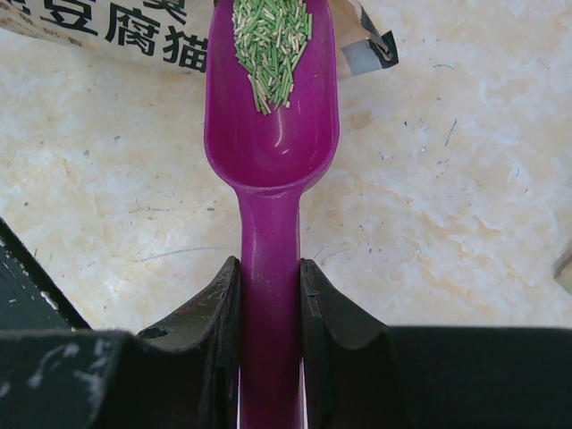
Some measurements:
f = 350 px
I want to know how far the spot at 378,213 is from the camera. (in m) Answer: It's 0.287m away.
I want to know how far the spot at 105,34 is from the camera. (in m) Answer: It's 0.194m away.
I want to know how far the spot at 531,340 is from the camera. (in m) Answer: It's 0.034m away.
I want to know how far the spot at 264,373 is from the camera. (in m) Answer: It's 0.122m away.
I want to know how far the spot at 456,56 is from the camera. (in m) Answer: It's 0.290m away.
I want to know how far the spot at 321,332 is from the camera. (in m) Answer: It's 0.078m away.
